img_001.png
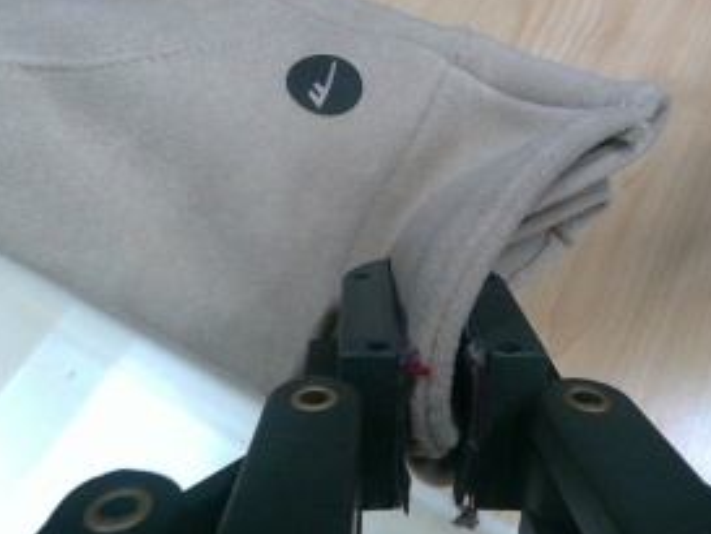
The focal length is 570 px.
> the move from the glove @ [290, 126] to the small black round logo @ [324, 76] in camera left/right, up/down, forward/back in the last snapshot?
10 mm to the right, 19 mm up, 7 mm forward.
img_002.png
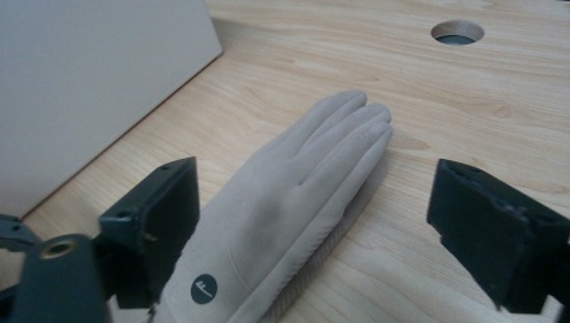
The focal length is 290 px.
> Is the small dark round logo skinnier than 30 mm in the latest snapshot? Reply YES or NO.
YES.
